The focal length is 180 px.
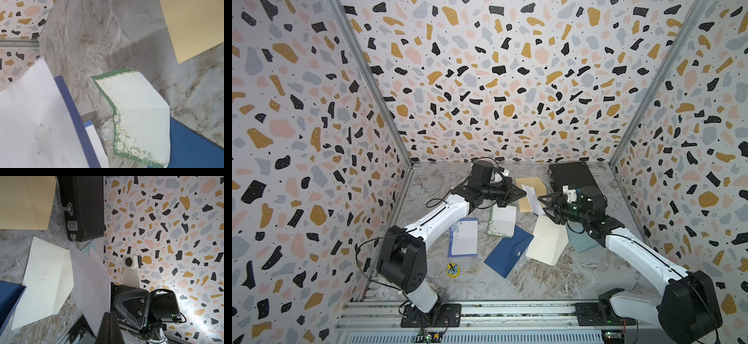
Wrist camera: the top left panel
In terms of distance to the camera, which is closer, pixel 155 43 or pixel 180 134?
pixel 180 134

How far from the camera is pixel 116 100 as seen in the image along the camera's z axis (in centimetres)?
35.6

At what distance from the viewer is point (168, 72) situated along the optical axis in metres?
0.29

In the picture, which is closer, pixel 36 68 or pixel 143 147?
pixel 36 68

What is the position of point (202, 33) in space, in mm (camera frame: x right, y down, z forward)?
(97, -52, 255)

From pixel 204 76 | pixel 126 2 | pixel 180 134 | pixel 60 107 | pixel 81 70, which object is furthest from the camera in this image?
pixel 81 70

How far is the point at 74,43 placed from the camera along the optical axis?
1.648 ft

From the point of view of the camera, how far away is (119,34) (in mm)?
365

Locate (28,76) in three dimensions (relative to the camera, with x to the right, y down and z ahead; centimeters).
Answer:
(-5.4, -0.6, 10.9)

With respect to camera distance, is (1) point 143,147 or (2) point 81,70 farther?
(2) point 81,70

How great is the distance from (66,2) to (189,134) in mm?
452

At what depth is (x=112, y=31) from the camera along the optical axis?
379 mm

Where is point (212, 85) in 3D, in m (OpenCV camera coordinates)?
(0.108, 0.005, 0.249)

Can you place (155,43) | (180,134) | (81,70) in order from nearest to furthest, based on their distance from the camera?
(180,134) < (155,43) < (81,70)

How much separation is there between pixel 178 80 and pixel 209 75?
0.118ft

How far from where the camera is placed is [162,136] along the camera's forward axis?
0.29 metres

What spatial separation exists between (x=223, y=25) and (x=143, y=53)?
0.10 meters

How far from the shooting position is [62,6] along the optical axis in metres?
0.55

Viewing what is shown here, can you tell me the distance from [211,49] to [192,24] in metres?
0.04

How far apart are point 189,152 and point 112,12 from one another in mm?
261

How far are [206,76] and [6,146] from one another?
234 mm

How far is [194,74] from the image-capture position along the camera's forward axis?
265 mm

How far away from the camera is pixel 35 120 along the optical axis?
10.4cm
